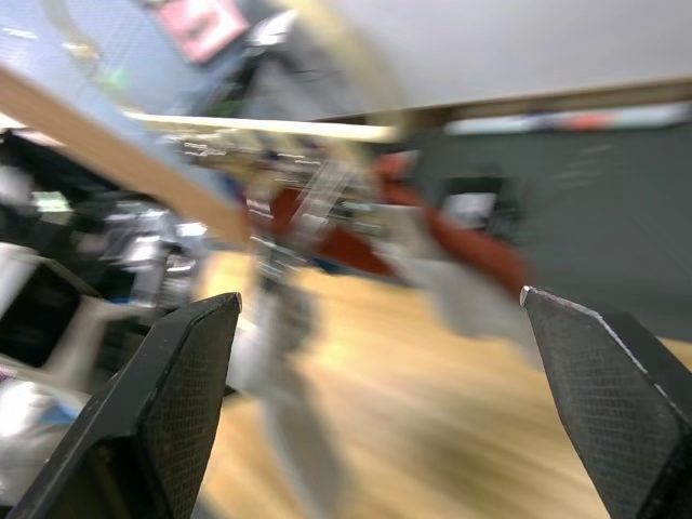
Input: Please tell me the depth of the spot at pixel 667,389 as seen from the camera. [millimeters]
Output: I'd say 60 mm.
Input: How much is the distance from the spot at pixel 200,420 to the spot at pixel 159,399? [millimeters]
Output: roughly 18 mm
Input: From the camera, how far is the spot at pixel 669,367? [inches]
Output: About 2.5 in from the camera.
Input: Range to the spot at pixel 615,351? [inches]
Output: 2.7 in or so.
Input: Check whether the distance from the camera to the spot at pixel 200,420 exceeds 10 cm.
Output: no
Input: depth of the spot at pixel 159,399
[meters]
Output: Estimated at 0.062 m.
